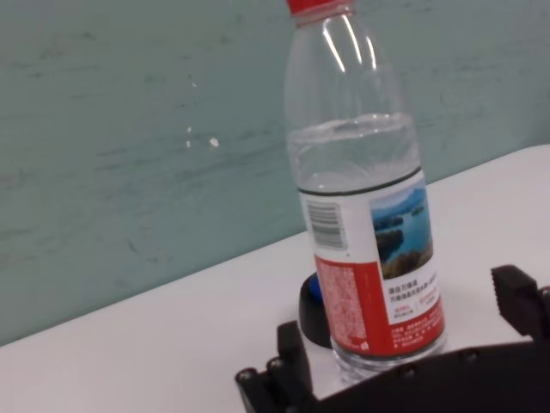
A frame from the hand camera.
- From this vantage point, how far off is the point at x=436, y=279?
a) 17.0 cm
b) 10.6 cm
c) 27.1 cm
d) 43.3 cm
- c
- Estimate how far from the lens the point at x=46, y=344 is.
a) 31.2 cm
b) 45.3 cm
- b
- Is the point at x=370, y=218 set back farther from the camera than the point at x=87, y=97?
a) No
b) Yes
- a
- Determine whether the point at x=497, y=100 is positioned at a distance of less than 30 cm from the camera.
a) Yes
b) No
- b
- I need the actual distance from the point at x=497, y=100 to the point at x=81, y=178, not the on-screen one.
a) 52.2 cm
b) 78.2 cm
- a
